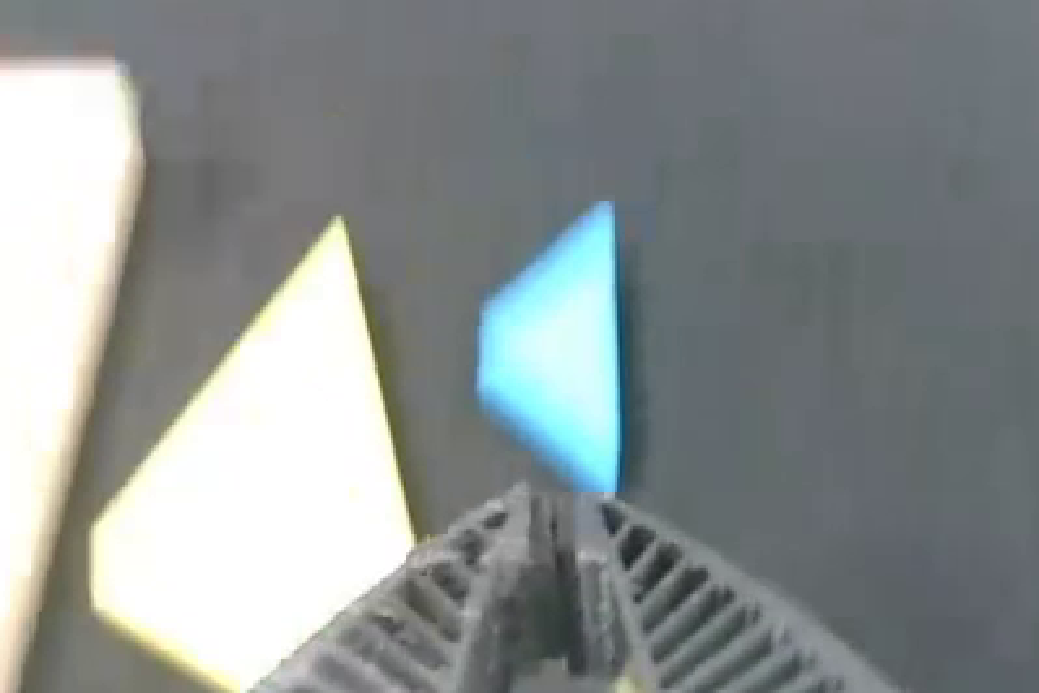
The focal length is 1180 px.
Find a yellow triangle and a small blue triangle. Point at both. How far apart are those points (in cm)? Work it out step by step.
Yellow triangle: pixel (266, 509), depth ~ 20.0 cm
Small blue triangle: pixel (548, 334), depth ~ 20.9 cm
Difference in the image plane ~ 5.5 cm
Depth difference = 20.9 - 20.0 = 0.9 cm
Total distance = sqrt(difference in the image plane**2 + depth difference**2) = sqrt(5.5**2 + 0.9**2) = 5.6 cm
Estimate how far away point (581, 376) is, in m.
0.21
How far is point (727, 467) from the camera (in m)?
0.21
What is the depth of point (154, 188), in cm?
23.6
